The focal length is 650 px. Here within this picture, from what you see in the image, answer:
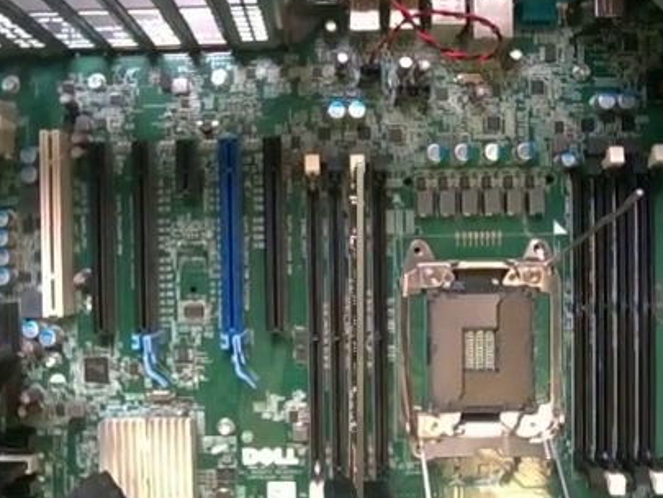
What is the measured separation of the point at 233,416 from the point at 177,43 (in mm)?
177

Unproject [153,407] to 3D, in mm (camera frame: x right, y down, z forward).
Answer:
(-86, 76, 305)

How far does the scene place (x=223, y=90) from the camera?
0.31 metres

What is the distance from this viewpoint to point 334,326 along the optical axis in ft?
1.00

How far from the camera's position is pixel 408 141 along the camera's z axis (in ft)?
1.01

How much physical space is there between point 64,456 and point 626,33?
1.100ft

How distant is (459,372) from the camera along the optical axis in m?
0.30

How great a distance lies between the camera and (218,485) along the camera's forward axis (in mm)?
305

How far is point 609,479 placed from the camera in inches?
11.39

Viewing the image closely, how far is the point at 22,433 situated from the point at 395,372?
17.9cm

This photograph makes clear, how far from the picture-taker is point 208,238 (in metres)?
0.31

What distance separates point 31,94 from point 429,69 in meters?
0.19

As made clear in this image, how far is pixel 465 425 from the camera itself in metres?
0.30

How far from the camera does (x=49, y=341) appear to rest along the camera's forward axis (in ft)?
0.97

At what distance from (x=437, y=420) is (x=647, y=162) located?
0.15 meters

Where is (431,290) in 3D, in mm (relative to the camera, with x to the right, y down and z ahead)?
(47, 20, 305)

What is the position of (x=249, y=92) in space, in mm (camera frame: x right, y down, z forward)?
(-39, -74, 306)

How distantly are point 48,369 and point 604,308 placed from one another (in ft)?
0.87
